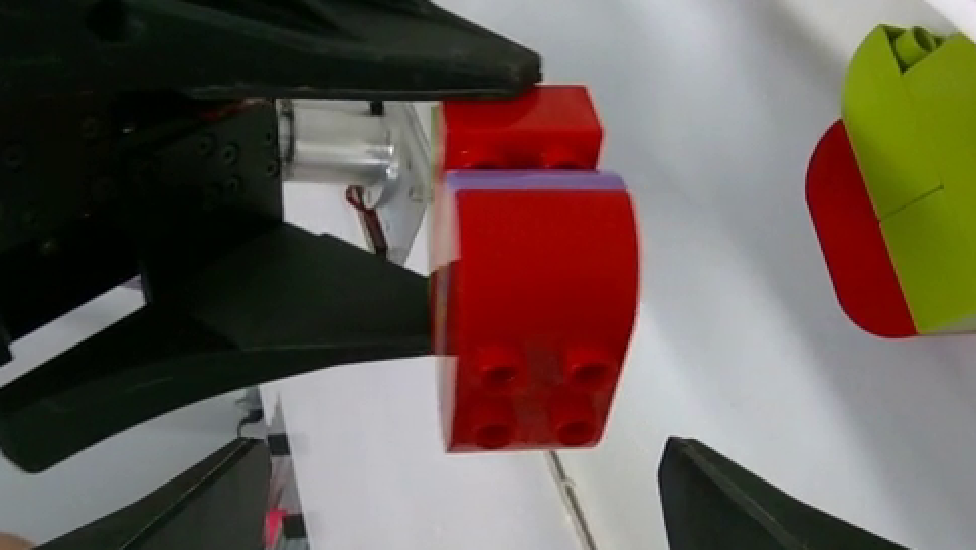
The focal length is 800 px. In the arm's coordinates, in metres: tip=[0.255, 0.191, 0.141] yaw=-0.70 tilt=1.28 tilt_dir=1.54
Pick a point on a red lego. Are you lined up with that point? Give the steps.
Red lego: at (536, 248)
Going straight down, the gripper lands at: (530, 453)
Error right in the picture ≈ 0.018 m
Error up in the picture ≈ 0.037 m
Picture right, in the arm's axes = (cos(yaw), sin(yaw)) = (cos(-0.70), sin(-0.70)) = (0.765, -0.644)
Picture up, in the arm's axes = (-sin(yaw), cos(yaw)) = (0.644, 0.765)
Move = error right * picture right + error up * picture up = 0.018 * (0.765, -0.644) + 0.037 * (0.644, 0.765) = (0.038, 0.017) m
Goal = tip + move = (0.255, 0.191) + (0.038, 0.017) = (0.293, 0.208) m
Length of the move = sqrt(0.038^2 + 0.017^2) = 0.042 m
Lined up (within 0.02 m)? 0.042 >= 0.02, so no
